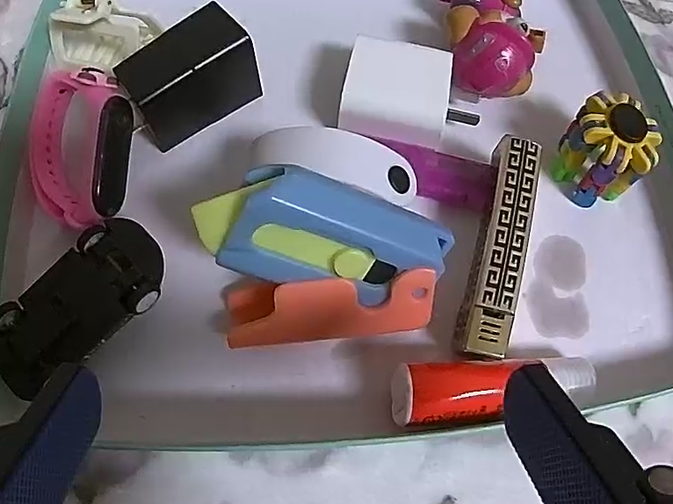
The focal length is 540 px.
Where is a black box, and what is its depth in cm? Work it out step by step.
Location: (195, 71)
Opposite edges: (139, 107), (250, 40)
Apparent span = sqrt((250 - 139)**2 + (107 - 40)**2) = 130 px
Actual span ~ 4.9 cm
Depth = focal length * actual span / apparent span = 540 * 4.9 / 130 = 20.4 cm
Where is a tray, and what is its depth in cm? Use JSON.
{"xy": [654, 293], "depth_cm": 19.5}
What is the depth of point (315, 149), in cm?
16.8
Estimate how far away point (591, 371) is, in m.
0.169
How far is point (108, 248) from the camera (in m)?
0.183
